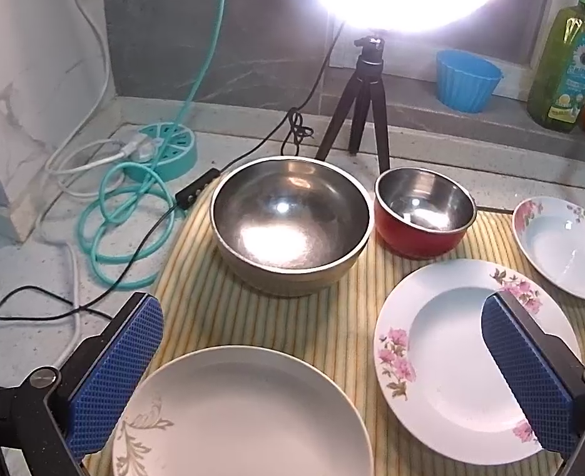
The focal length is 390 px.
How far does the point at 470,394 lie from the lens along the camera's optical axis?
0.28 m

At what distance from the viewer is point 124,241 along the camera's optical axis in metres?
0.43

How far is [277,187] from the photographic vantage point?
382 mm

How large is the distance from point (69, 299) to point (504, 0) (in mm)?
760

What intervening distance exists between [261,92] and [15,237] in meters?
0.41

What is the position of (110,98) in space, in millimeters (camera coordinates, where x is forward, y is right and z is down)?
(567, -311, -223)

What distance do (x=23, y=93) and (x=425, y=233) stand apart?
1.612ft

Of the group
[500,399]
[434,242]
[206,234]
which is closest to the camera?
[500,399]

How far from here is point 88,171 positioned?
515mm

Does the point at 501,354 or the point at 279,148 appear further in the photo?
the point at 279,148

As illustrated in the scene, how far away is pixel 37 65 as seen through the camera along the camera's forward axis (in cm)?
38.0

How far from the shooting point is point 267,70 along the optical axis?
52.2 cm

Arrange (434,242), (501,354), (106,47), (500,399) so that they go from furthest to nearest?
(106,47)
(434,242)
(500,399)
(501,354)

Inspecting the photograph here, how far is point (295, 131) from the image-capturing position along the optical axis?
1.545 feet

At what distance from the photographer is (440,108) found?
0.53m

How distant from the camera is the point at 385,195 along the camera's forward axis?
15.75 inches

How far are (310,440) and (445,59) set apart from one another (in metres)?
0.57

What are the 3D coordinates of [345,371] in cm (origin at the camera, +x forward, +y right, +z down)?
(30.6, 4.2, 11.2)

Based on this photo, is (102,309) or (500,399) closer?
(500,399)

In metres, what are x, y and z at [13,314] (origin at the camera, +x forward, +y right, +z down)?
(0.344, -0.312, 0.097)

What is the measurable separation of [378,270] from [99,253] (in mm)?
314

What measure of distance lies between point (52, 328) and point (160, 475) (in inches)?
7.90
